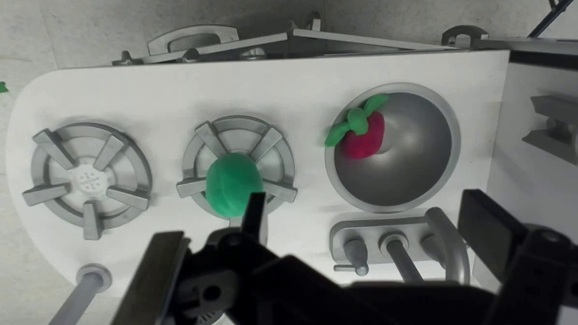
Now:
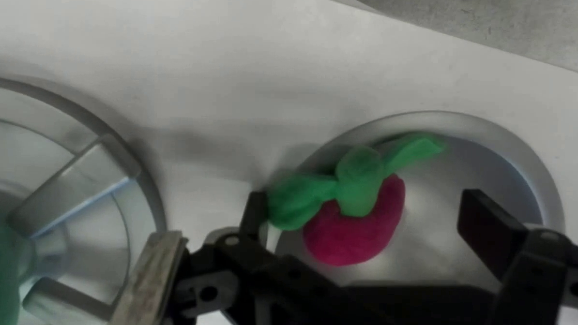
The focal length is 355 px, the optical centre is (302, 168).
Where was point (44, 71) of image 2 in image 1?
[244, 110]
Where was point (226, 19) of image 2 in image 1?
[297, 75]
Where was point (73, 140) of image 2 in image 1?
[259, 130]
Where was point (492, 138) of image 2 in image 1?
[410, 88]
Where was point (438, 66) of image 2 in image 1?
[379, 68]
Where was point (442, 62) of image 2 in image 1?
[380, 66]
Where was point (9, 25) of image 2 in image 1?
[233, 98]
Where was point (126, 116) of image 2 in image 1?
[271, 117]
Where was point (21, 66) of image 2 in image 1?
[237, 110]
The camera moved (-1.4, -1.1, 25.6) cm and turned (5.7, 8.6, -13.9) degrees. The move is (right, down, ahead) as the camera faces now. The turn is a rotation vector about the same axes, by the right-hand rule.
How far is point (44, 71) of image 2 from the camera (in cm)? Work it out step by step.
Same point in image 1: (244, 110)
Lens distortion: small
Corrected for the turn = (244, 110) rotated by (-5.7, -8.6, 13.9) degrees = (201, 125)
Shift in x = 201 − 44 = 157 px
Pixels from centre = 201 − 302 = -101 px
Depth = (focal length × move right − pixels from centre × move ahead) / shift = (355 × (-1.4) − (-101) × 25.6) / 157 = (-497 − (-2585.6)) / 157 = 2088.6 / 157 = 13.3 cm
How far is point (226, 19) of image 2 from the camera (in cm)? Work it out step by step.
Same point in image 1: (297, 75)
Lens distortion: small
Corrected for the turn = (297, 75) rotated by (-5.7, -8.6, 13.9) degrees = (262, 106)
Shift in y = 106 − 19 = 87 px
Pixels from centre = 106 − 168 = -62 px
Depth = (focal length × move down − pixels from centre × move ahead) / shift = (355 × (-1.1) − (-62) × 25.6) / 87 = (-390.5 − (-1587.2)) / 87 = 1196.7 / 87 = 13.8 cm
